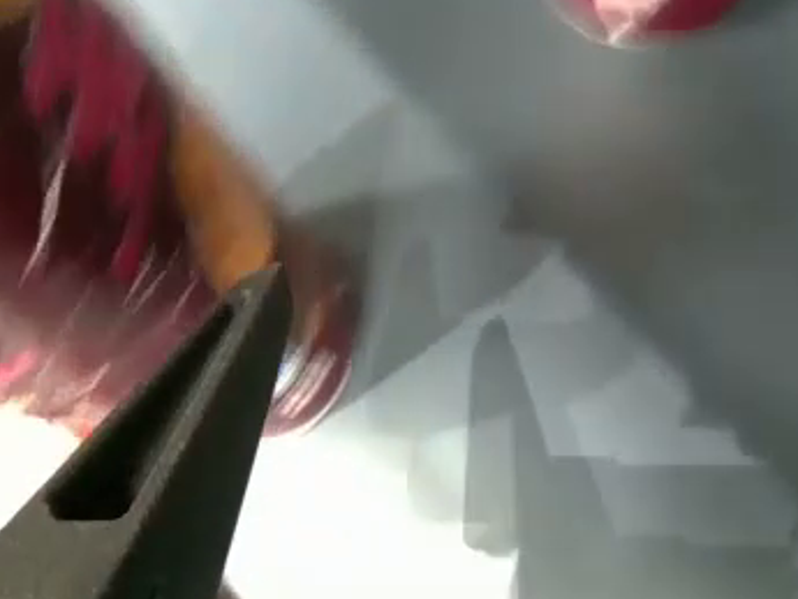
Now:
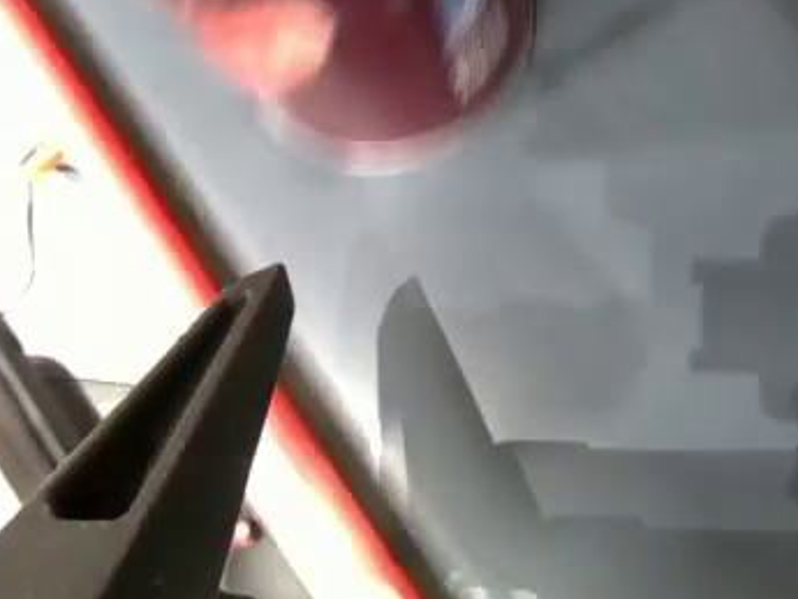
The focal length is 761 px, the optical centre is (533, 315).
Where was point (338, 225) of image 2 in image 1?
hidden
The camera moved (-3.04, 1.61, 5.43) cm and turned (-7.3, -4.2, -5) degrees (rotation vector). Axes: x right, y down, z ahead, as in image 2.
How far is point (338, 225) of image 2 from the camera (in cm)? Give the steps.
In image 1: hidden, so can't triangulate
Depth: about 17.7 cm
